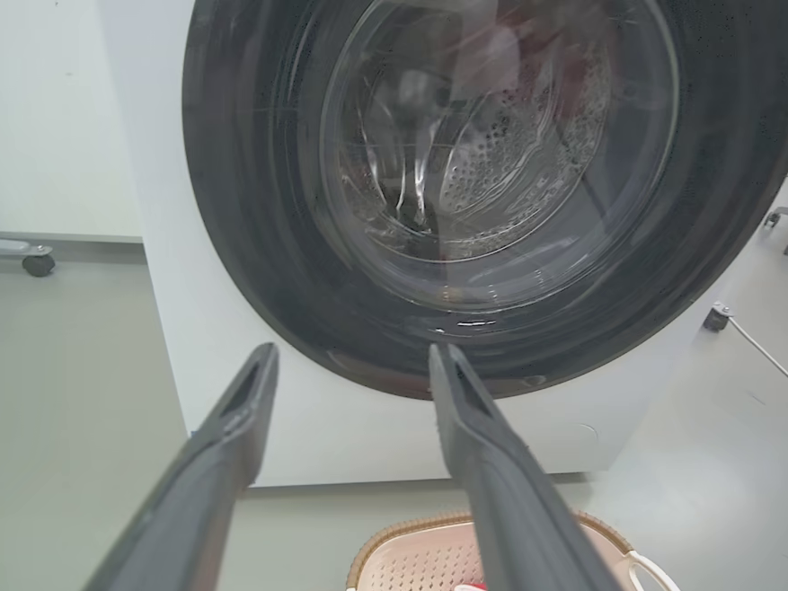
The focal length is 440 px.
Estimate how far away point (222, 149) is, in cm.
32.9
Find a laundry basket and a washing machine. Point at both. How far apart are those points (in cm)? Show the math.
Laundry basket: at (419, 558), depth ≈ 48.1 cm
Washing machine: at (475, 173), depth ≈ 41.8 cm
Difference across the image ≈ 40.0 cm
Depth difference = 48.1 − 41.8 = 6.3 cm
Straight-line distance = √(difference across the image² + depth difference²) = √(40.0² + 6.3²) = 40.5 cm
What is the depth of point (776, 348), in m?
1.166
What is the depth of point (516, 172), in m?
0.420
